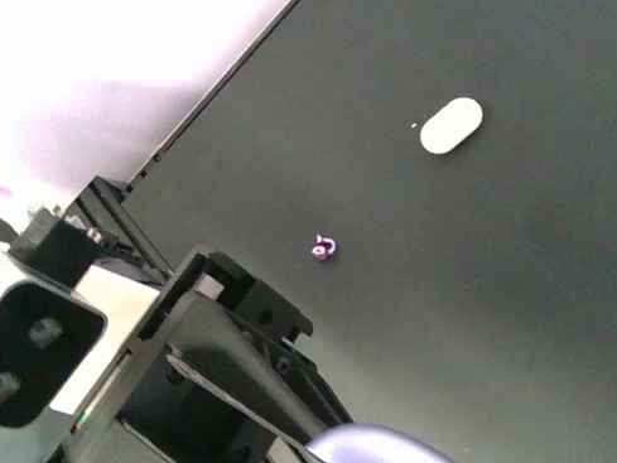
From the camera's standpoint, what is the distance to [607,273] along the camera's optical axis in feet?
1.490

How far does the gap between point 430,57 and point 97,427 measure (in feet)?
1.824

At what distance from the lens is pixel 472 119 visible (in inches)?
21.97

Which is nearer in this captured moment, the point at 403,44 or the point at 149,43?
the point at 403,44

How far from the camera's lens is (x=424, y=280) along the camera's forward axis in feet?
1.713

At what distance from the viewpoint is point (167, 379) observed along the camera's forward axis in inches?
7.08

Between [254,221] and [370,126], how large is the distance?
0.563ft

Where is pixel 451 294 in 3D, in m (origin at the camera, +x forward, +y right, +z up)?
(0.506, 0.133, -0.059)

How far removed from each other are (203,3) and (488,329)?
0.565 meters

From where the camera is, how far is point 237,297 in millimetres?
210

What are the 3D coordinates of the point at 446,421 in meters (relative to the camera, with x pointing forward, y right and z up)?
(0.465, 0.119, -0.164)

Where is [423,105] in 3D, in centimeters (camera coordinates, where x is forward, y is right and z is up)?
(59.9, 12.6, 13.8)

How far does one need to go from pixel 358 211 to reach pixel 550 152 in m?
0.197

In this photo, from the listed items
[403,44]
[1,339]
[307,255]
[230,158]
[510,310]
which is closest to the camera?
[1,339]

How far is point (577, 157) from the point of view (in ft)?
1.647

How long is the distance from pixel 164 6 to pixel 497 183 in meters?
0.481

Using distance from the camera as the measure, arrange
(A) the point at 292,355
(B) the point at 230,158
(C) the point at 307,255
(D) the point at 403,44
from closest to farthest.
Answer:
(A) the point at 292,355 < (C) the point at 307,255 < (D) the point at 403,44 < (B) the point at 230,158

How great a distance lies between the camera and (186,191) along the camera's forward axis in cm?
70.8

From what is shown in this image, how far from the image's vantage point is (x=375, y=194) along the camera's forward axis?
583 millimetres

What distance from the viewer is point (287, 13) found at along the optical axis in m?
0.763

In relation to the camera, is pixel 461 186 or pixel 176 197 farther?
pixel 176 197

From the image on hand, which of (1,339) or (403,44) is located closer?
(1,339)

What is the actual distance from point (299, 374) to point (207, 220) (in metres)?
0.493
